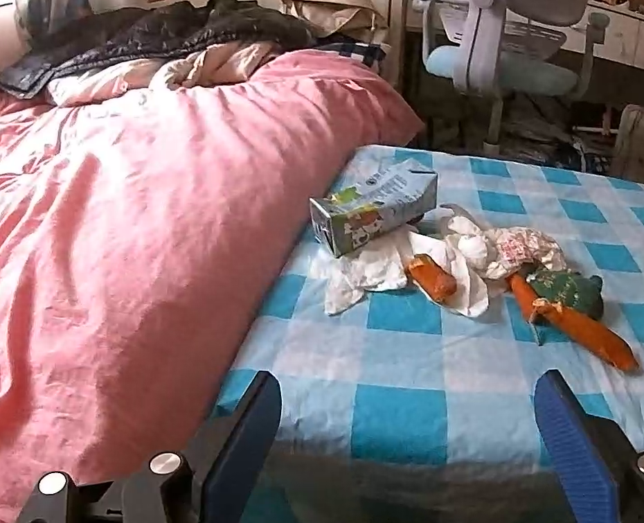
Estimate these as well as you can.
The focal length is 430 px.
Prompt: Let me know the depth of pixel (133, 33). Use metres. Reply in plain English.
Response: 1.013 metres.

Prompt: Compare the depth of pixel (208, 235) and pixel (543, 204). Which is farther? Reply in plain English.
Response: Pixel (543, 204), it's more distant.

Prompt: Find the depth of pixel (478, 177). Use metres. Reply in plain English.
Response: That's 0.548 metres.

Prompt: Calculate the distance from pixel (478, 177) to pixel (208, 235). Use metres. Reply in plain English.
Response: Just about 0.378 metres.

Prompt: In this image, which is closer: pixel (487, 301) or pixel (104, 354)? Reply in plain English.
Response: I'd say pixel (104, 354).

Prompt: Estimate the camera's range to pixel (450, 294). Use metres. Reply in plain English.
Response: 0.326 metres, roughly.

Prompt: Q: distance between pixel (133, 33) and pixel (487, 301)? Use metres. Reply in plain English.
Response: Estimated: 1.191 metres.

